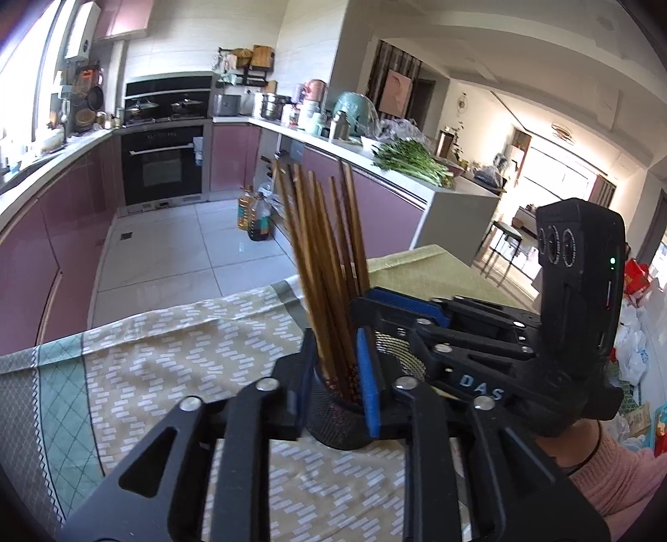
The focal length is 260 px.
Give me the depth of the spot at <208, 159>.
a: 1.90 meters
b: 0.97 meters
a
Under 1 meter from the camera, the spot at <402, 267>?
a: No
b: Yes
b
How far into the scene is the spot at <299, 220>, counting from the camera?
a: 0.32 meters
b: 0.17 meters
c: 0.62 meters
b
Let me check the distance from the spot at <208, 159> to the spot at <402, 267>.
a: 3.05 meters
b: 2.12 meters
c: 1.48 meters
b
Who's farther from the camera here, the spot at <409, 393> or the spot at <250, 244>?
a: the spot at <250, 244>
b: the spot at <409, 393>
a
